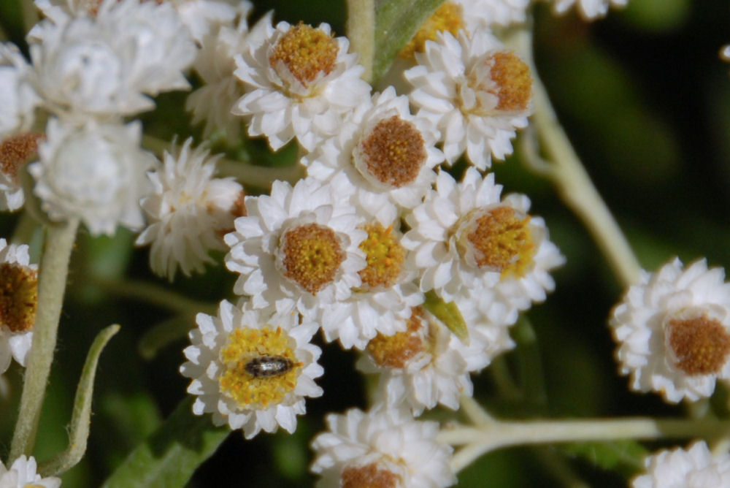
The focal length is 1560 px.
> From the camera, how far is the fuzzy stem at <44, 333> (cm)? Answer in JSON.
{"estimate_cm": 9.0}
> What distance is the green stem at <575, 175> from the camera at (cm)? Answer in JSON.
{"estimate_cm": 12.0}
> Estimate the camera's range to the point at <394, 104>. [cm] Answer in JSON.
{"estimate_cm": 9.9}
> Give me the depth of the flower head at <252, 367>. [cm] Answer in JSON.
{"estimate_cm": 9.8}
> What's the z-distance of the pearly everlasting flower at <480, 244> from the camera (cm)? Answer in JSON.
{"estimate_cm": 9.9}
